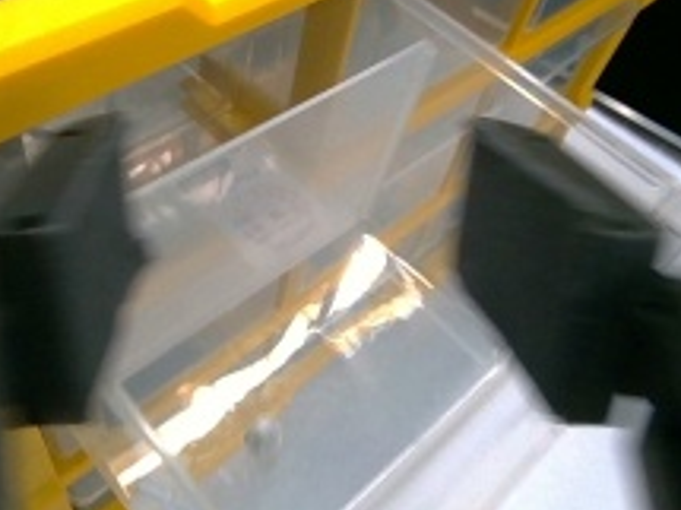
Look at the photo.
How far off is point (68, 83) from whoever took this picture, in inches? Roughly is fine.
approx. 5 inches
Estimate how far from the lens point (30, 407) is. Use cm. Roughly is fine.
approx. 9 centimeters
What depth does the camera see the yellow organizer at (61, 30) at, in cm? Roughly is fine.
approx. 11 centimeters
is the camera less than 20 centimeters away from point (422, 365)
no
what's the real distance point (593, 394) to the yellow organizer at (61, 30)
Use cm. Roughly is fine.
approx. 10 centimeters
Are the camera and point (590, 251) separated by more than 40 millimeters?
yes
